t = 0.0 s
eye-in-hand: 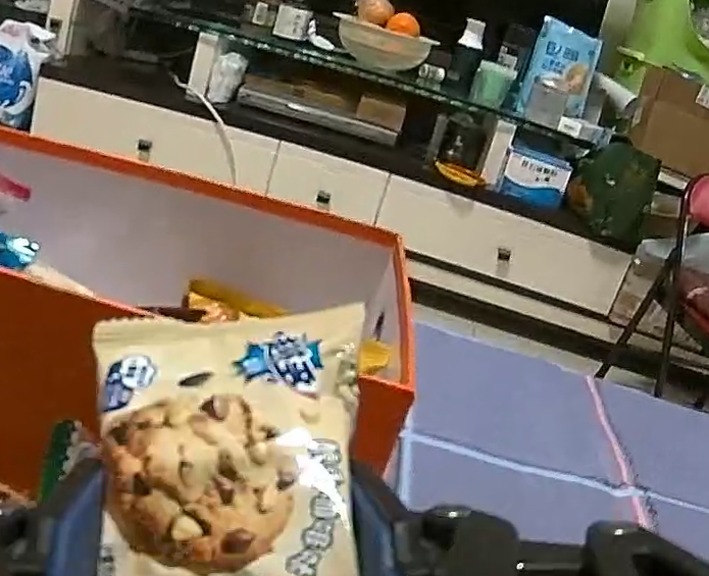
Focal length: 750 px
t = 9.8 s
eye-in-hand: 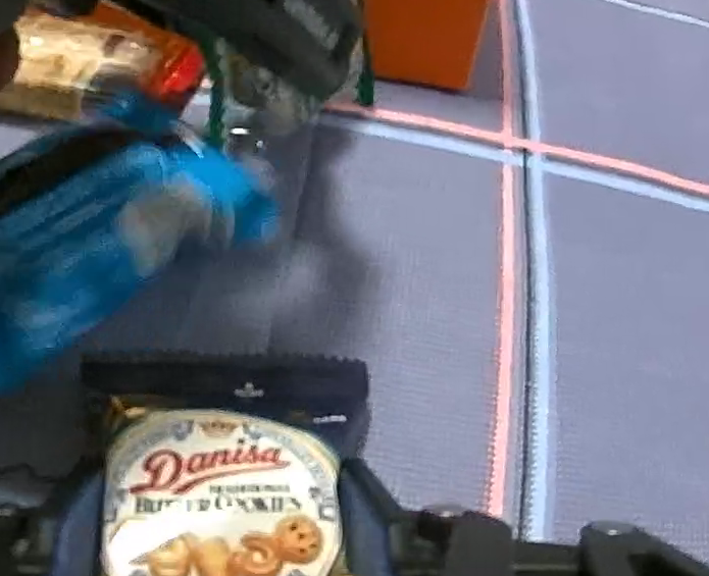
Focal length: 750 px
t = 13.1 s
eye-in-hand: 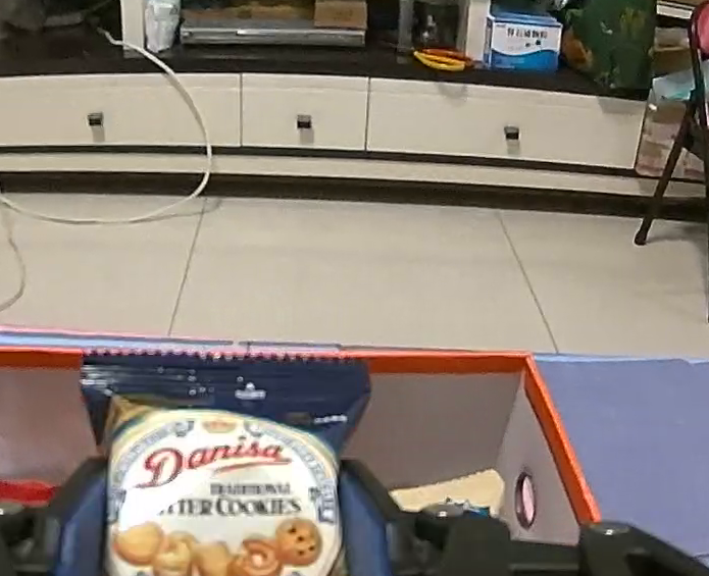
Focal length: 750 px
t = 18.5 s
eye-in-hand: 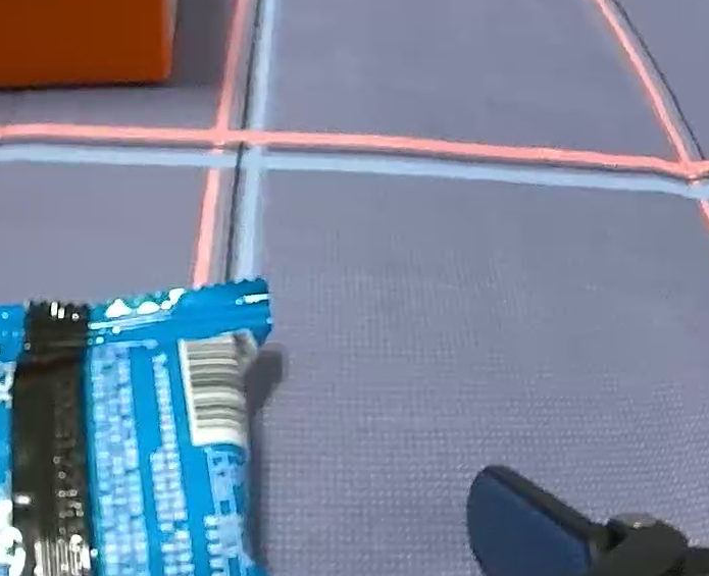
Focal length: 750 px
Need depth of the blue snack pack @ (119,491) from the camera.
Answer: about 12 centimetres
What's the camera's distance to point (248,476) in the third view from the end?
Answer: about 12 centimetres
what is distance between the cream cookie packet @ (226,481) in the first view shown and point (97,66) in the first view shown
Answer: about 175 centimetres
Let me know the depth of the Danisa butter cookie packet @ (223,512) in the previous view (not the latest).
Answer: about 12 centimetres
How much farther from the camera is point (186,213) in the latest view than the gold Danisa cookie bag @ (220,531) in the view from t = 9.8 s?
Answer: 9 centimetres
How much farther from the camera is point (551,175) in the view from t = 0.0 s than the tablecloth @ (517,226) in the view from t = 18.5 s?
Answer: 138 centimetres
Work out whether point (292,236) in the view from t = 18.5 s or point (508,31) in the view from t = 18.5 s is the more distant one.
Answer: point (508,31) in the view from t = 18.5 s
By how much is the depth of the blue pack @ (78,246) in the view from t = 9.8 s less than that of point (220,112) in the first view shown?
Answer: 141 centimetres
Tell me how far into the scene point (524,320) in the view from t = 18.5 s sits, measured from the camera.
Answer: about 20 centimetres
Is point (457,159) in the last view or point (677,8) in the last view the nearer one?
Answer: point (457,159) in the last view
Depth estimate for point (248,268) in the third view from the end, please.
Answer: about 22 centimetres
